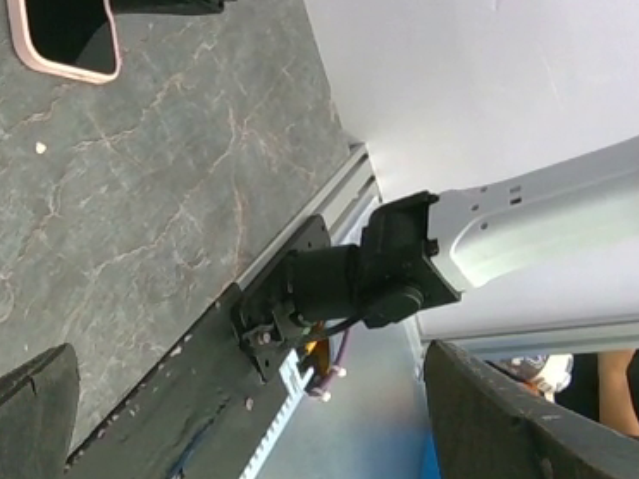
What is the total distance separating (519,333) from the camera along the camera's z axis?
88.8 cm

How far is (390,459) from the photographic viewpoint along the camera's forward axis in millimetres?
758

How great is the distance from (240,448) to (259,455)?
0.027 metres

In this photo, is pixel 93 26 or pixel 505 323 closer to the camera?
pixel 93 26

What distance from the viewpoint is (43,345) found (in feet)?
1.114

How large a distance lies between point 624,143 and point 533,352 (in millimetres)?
478

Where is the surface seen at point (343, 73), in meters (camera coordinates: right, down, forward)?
(0.027, -0.196, 0.813)

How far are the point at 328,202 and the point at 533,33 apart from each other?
0.923 feet

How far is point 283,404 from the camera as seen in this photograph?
1.824 feet

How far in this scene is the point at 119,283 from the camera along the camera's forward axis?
401mm

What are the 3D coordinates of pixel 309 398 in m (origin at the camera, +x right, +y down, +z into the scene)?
(-0.010, 0.143, 0.603)

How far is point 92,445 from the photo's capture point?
1.167 feet

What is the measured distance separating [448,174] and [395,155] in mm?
68

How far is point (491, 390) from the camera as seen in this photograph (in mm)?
111

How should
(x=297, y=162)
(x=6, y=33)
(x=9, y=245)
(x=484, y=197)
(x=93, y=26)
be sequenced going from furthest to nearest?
(x=297, y=162), (x=484, y=197), (x=93, y=26), (x=6, y=33), (x=9, y=245)

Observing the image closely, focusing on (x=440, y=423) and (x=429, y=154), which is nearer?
(x=440, y=423)

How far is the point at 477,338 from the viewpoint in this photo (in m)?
0.907

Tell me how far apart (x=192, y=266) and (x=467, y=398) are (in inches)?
14.74

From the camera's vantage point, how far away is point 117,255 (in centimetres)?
40.4

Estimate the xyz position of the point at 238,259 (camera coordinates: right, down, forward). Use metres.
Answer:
(-0.065, 0.016, 0.536)

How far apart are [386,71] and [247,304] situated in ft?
1.307

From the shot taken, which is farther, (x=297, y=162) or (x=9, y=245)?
(x=297, y=162)

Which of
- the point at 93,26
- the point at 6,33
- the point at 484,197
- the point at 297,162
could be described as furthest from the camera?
the point at 297,162
